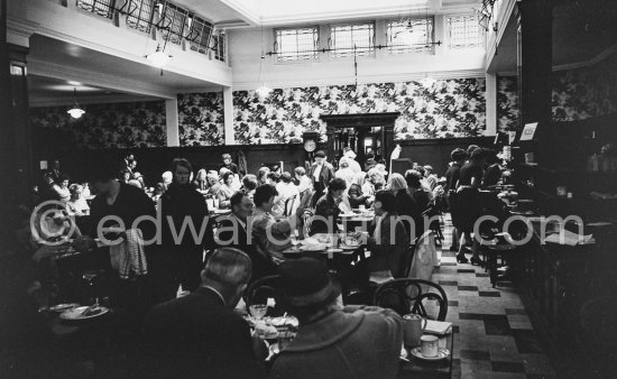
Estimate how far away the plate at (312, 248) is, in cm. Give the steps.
Endpoints: (298, 247), (326, 247)
True size: about 26.2 cm
Size in the image = 326 - 298 = 28 px
Focal length: about 530 px
Distance from the camera = focal length * true size / size in the image = 530 * 26.2 / 28 = 495.9 cm
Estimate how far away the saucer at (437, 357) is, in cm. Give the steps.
Endpoints: (410, 353), (450, 354)
True size: about 17.8 cm
Size in the image = sqrt((450 - 410)^2 + (354 - 353)^2) = 40 px
Distance from the camera = focal length * true size / size in the image = 530 * 17.8 / 40 = 235.8 cm
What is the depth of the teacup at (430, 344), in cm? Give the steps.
Endpoints: (429, 334), (429, 358)
True size: about 10.3 cm
Size in the image = 358 - 334 = 24 px
Distance from the camera = focal length * true size / size in the image = 530 * 10.3 / 24 = 227.5 cm
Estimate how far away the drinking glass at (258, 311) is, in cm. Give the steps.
Endpoints: (248, 309), (268, 309)
True size: about 10.4 cm
Size in the image = 268 - 248 = 20 px
Distance from the camera = focal length * true size / size in the image = 530 * 10.4 / 20 = 275.6 cm
